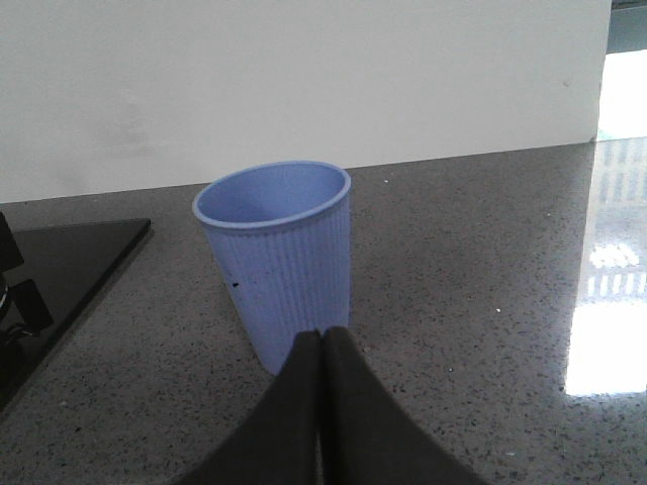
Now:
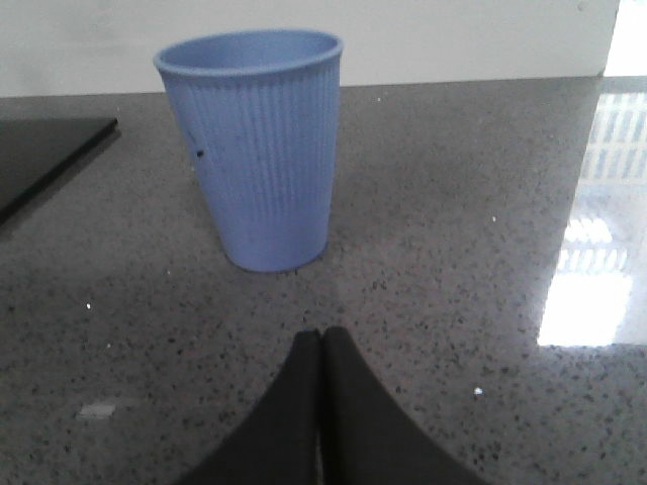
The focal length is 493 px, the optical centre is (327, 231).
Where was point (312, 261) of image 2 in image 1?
hidden
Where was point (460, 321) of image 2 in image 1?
[472, 423]
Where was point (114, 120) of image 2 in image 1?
[148, 221]
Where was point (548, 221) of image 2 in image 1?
[548, 310]
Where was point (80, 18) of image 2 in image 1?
[112, 127]
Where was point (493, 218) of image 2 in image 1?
[498, 310]
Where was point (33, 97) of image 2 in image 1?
[72, 197]
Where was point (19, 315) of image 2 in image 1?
[84, 434]
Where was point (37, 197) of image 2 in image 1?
[87, 307]
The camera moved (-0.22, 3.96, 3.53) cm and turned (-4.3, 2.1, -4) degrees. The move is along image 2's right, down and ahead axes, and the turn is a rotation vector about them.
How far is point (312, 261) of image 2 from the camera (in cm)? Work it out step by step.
Same point in image 1: hidden, so can't triangulate
Depth ≈ 25.8 cm
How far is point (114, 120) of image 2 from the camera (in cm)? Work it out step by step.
Same point in image 1: (148, 221)
Lens distortion: small
With the camera's turn undone = (148, 221) rotated by (4.3, -2.1, 4) degrees = (129, 170)
Shift in y = 170 - 120 = 50 px
Pixels from centre = 170 - 231 = -61 px
Depth = (focal length · move down - pixels from centre · move ahead) / shift = (493 · 3.96 - (-61) · 3.53) / 50 = (1952.28 - (-215.33)) / 50 = 2167.61 / 50 = 43.4 cm
